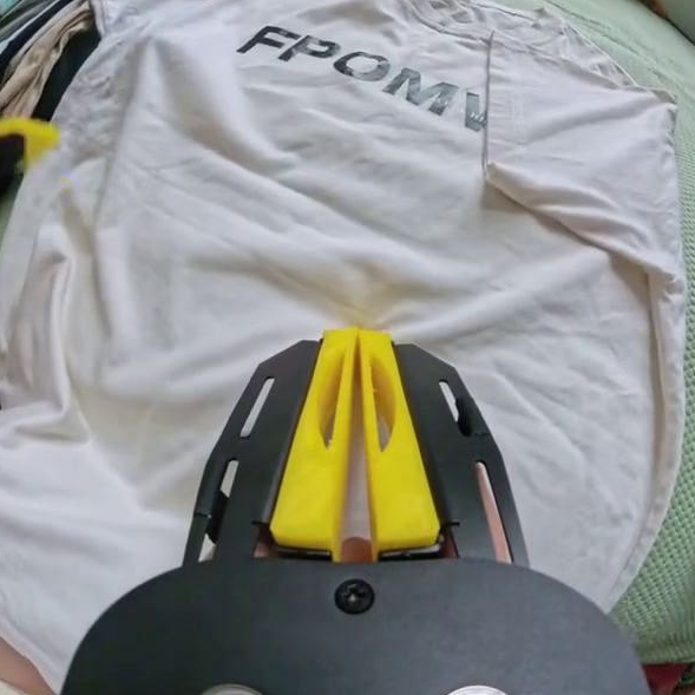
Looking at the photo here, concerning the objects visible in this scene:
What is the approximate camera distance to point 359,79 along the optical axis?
200 millimetres

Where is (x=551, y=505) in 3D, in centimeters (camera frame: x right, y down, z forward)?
(10.5, 8.3, 14.0)

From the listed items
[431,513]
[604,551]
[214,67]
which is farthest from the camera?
[214,67]

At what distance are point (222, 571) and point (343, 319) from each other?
12.8 cm

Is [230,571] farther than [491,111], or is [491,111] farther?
[491,111]

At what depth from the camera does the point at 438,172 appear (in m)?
0.18

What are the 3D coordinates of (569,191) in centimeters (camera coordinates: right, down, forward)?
(14.7, -10.4, 17.5)

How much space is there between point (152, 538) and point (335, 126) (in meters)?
0.28

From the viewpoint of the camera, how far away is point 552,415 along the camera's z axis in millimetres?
149

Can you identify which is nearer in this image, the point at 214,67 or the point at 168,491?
the point at 168,491

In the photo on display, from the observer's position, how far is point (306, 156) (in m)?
0.18

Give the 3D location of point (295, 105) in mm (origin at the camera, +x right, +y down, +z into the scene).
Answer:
(-39, -169, 194)

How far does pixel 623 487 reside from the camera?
136mm

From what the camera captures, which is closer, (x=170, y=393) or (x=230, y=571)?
(x=230, y=571)

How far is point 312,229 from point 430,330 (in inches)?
3.32

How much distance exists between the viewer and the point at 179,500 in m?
0.15

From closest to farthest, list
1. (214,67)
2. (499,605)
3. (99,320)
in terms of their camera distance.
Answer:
1. (499,605)
2. (99,320)
3. (214,67)

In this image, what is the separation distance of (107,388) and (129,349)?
1.13 inches

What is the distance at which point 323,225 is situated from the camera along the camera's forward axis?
17.5 cm

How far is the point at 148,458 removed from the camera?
0.16 metres

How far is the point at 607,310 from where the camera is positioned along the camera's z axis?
15.9 cm

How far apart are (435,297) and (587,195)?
140 mm

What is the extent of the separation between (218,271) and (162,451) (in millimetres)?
101
